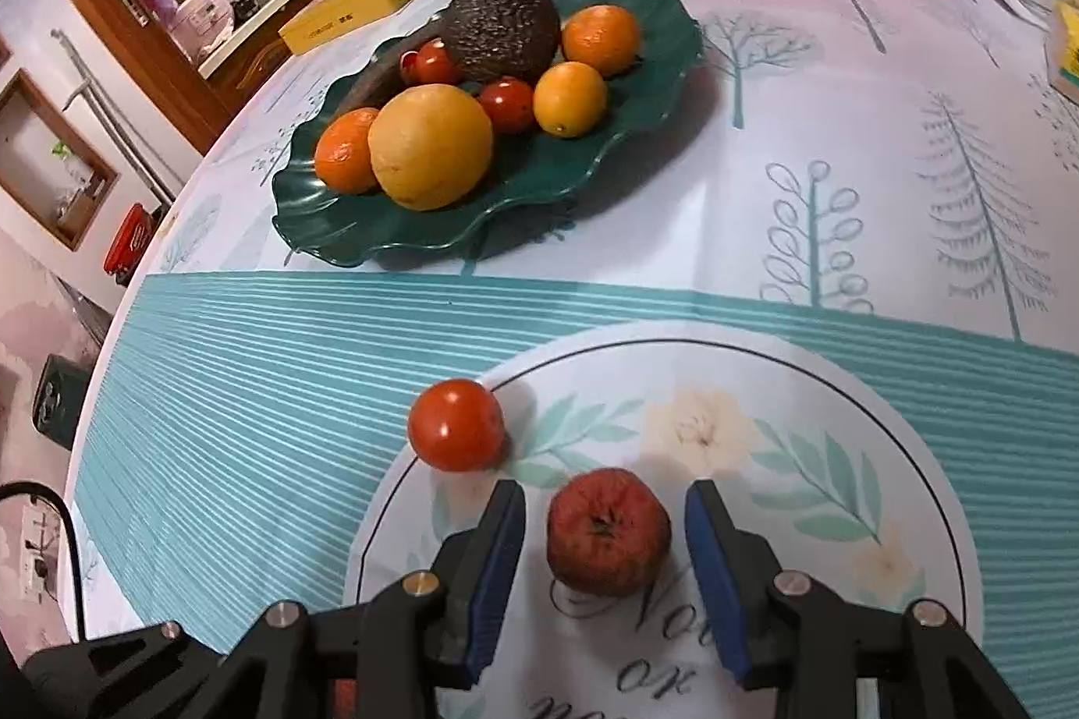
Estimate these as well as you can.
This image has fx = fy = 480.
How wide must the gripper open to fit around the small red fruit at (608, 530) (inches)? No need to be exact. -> 1
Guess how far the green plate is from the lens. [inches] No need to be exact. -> 7
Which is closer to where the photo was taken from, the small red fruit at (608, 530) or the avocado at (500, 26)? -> small red fruit
